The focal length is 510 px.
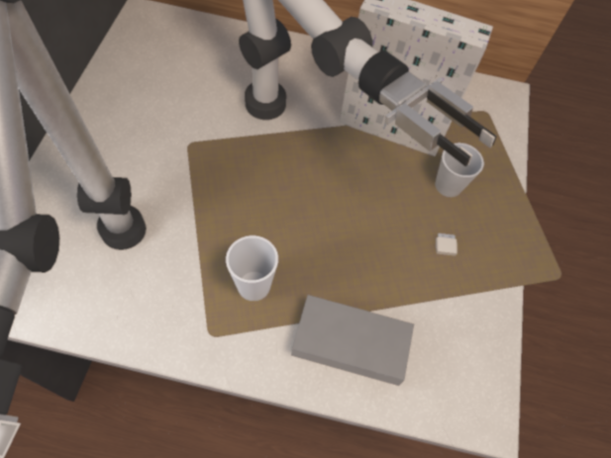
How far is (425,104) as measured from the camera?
92.9cm

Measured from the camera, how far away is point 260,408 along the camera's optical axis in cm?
142.1

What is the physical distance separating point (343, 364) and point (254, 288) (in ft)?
0.592

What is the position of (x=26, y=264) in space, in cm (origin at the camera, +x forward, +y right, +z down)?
(49.7, -26.9, 3.5)

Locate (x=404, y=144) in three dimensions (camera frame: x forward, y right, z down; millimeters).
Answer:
(1038, 200, -170)

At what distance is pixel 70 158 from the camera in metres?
0.676

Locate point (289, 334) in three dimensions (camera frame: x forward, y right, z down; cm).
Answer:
(83.8, -2.6, 17.4)

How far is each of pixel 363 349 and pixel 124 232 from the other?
44.3cm

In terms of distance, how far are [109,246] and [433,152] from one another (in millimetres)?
636

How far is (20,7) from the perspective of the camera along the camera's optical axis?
1.609 ft

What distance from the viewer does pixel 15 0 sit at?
0.464 meters

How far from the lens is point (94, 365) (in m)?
1.450

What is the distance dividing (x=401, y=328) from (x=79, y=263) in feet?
1.803

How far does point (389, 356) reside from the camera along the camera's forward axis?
788 millimetres

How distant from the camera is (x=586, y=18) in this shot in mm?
2319

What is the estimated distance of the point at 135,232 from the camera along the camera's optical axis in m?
0.872
